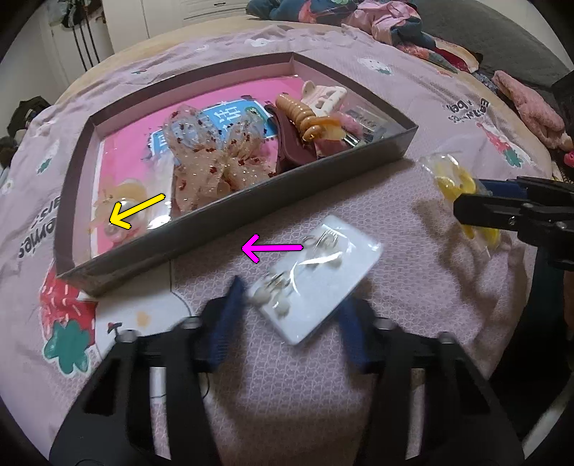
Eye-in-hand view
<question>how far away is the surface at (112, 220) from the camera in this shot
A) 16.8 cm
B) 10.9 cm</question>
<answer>B</answer>
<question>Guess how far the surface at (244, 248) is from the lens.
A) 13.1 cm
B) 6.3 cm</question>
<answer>A</answer>
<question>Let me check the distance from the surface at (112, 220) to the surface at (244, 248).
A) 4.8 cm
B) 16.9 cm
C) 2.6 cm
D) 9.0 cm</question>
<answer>D</answer>
